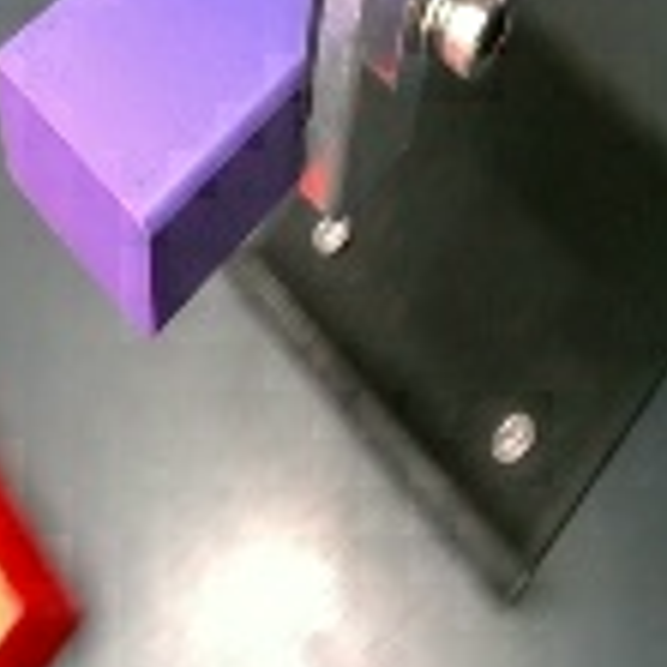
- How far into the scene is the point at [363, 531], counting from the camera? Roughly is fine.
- Approximately 31 centimeters.
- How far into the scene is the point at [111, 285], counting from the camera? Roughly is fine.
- Approximately 14 centimeters.
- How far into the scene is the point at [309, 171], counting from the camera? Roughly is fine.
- Approximately 15 centimeters.
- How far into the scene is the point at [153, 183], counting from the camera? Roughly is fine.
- Approximately 13 centimeters.
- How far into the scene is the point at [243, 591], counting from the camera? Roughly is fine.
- Approximately 31 centimeters.
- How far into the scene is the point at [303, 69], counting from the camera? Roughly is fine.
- Approximately 14 centimeters.
